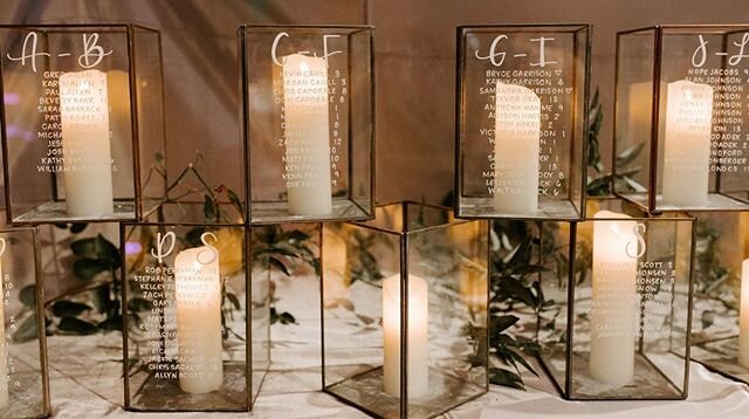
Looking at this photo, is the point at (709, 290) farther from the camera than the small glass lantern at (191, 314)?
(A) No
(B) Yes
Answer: (B) Yes
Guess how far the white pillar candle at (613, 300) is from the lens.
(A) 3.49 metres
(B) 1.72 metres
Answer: (B) 1.72 metres
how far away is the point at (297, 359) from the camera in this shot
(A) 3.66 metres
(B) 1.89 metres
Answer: (B) 1.89 metres
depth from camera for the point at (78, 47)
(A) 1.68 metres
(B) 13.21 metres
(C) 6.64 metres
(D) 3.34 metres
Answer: (A) 1.68 metres
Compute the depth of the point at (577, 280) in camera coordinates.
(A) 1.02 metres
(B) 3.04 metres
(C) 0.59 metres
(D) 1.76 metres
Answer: (D) 1.76 metres
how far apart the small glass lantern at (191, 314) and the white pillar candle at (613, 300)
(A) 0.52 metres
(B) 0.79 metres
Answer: (A) 0.52 metres
